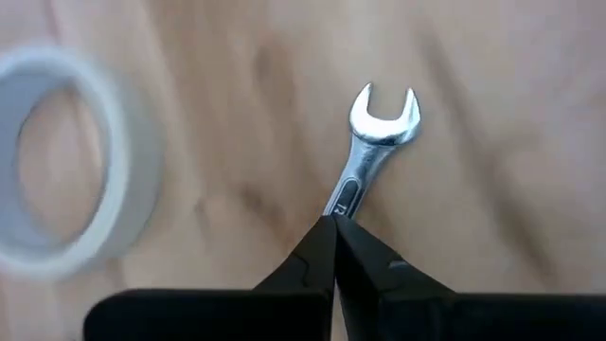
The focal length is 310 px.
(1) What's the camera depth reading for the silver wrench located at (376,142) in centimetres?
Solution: 11.0
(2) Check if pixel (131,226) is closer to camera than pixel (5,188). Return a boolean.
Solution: true
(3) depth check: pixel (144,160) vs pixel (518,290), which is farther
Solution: pixel (144,160)
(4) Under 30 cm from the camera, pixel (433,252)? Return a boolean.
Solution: true
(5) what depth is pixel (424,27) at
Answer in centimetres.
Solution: 10.8
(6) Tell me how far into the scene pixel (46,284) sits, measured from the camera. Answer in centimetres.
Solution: 14.9
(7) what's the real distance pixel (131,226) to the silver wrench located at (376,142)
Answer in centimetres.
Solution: 10.5
